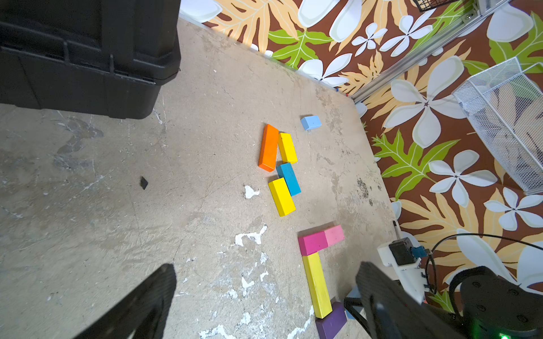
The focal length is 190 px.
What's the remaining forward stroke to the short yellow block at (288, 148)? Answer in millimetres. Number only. 302
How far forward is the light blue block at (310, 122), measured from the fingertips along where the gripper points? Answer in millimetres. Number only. 410
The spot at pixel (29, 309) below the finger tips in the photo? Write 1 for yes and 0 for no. 1
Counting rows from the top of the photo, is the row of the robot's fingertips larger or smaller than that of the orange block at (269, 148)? larger
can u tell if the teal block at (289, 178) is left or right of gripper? right
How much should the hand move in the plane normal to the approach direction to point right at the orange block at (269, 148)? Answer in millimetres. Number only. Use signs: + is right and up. [-1, -46]
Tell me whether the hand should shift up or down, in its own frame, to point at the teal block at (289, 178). down
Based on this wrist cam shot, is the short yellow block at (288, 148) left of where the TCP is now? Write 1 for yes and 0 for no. 0
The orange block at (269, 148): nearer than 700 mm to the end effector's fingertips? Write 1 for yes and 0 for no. 1
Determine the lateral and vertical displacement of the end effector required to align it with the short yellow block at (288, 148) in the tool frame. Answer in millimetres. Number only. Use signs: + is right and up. [37, -57]
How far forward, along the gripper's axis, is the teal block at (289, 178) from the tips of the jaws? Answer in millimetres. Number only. 252
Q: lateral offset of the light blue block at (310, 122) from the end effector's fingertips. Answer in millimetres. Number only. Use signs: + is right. 103
